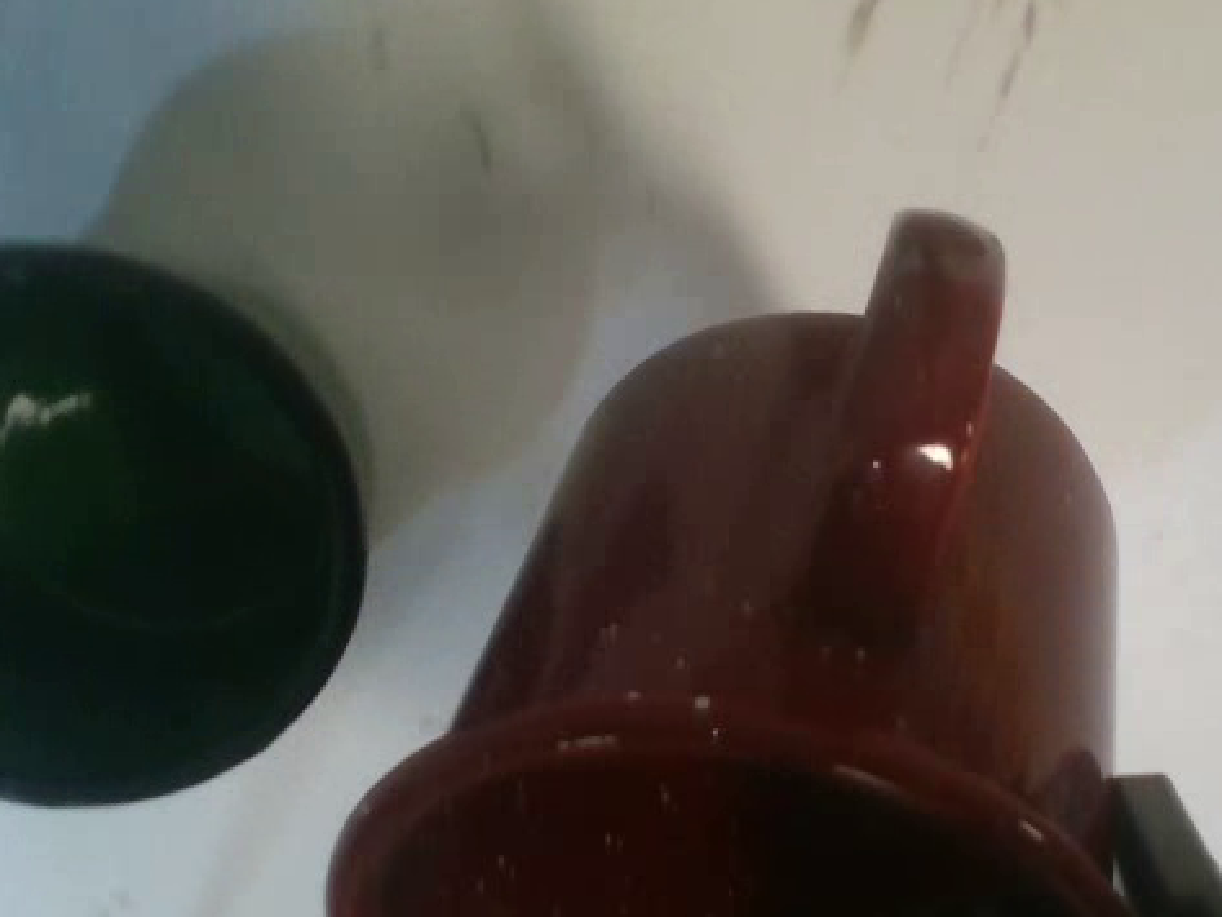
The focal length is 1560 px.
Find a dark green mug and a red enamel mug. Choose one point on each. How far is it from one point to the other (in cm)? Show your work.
Dark green mug: at (143, 525), depth ~ 31.7 cm
Red enamel mug: at (784, 737), depth ~ 13.6 cm
Difference in the image plane ~ 13.5 cm
Depth difference = 31.7 - 13.6 = 18.1 cm
Total distance = sqrt(difference in the image plane**2 + depth difference**2) = sqrt(13.5**2 + 18.1**2) = 22.6 cm
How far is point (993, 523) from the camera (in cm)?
17.3
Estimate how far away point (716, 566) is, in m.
0.155
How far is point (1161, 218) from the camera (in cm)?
34.3
